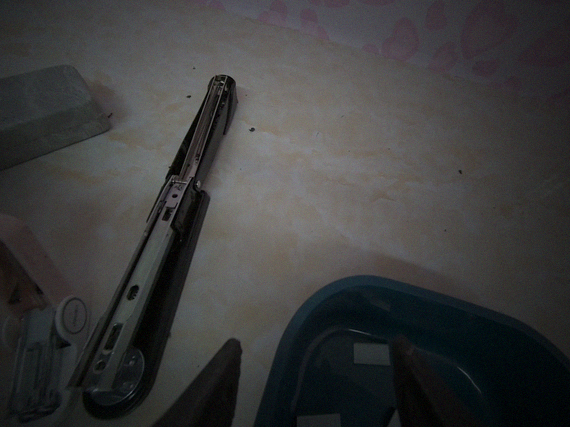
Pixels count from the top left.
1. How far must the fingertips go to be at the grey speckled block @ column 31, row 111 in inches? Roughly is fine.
12 in
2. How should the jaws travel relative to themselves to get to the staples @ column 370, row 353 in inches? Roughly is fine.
right 2 in; down 3 in; forward 2 in
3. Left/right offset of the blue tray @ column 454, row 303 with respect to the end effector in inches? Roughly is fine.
right 3 in
